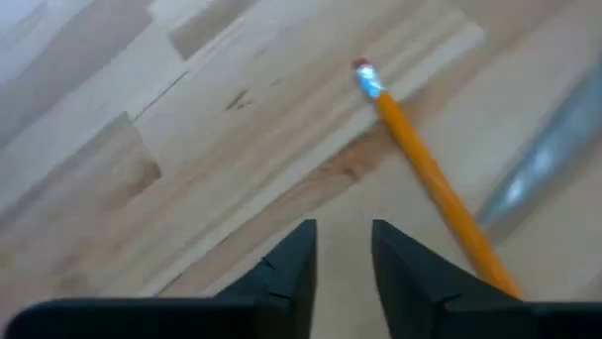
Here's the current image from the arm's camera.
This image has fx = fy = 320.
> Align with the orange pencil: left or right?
Right
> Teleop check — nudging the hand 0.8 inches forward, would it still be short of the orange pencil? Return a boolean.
False
